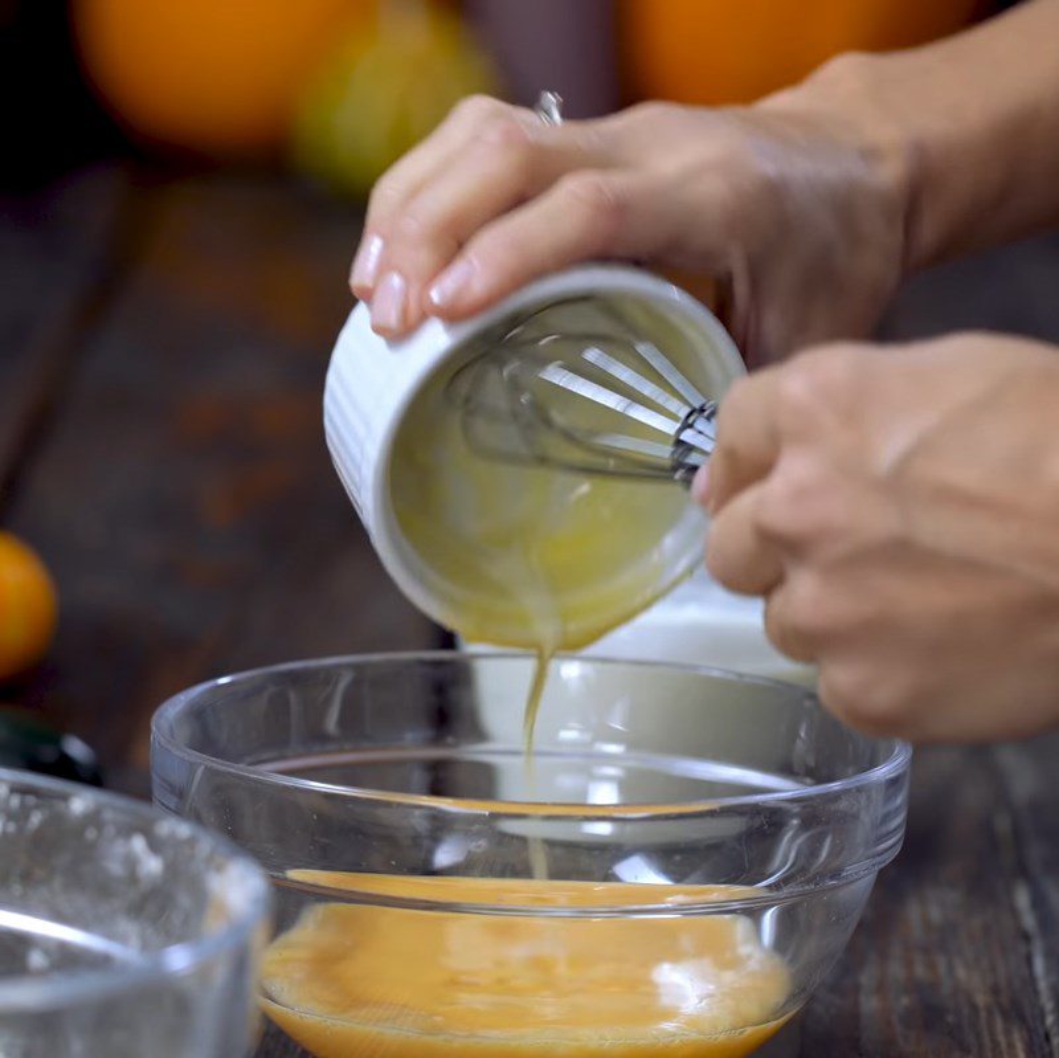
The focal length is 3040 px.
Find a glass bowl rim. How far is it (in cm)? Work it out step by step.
Pixel: (506, 809)
Endpoints: (151, 724), (903, 767)
Span in the image = sqrt((903 - 151)^2 + (767 - 724)^2) = 753 px
True span: about 17.0 cm
Distance from the camera = focal length * true span / span in the image = 3040 * 17.0 / 753 = 68.6 cm
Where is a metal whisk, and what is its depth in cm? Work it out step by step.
Pixel: (583, 401)
Endpoints: (456, 375), (712, 428)
Span in the image = sqrt((712 - 456)^2 + (428 - 375)^2) = 261 px
True span: about 6.5 cm
Distance from the camera = focal length * true span / span in the image = 3040 * 6.5 / 261 = 75.7 cm
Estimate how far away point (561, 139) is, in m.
0.790
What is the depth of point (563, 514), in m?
0.791
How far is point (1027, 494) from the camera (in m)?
0.639
